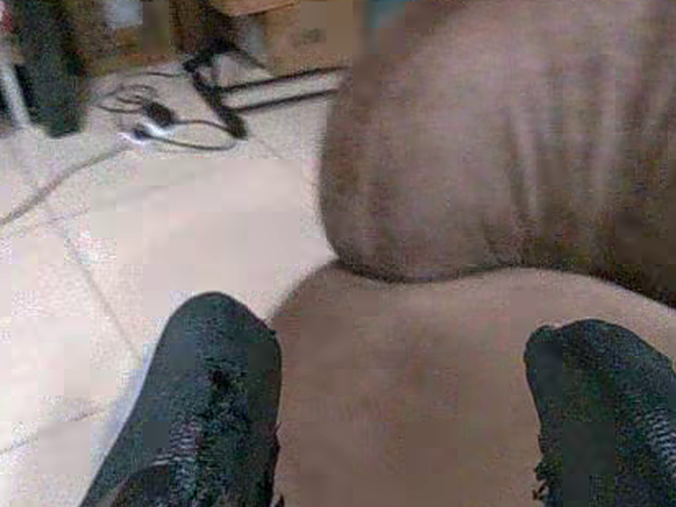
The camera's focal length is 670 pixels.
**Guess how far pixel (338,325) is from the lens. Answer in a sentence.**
Pixel (338,325) sits 70.1cm from the camera.

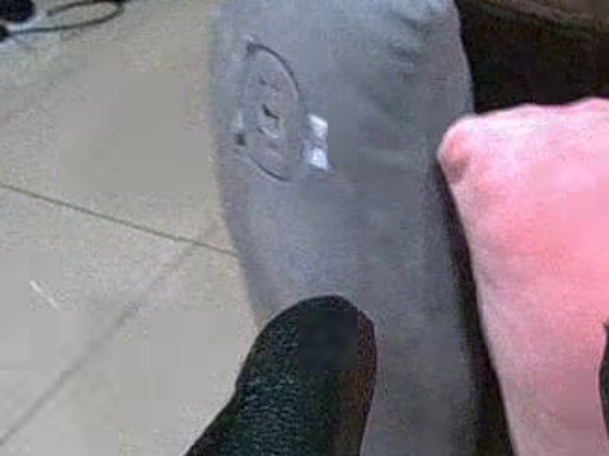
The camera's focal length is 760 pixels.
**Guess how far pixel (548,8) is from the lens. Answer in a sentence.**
Pixel (548,8) sits 40.0cm from the camera.

